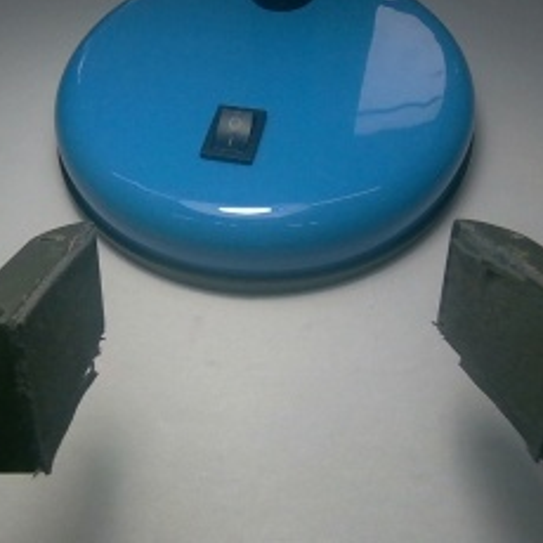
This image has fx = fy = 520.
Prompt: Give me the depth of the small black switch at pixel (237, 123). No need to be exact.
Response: Depth: 15cm.

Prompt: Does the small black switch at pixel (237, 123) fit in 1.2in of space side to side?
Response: Yes

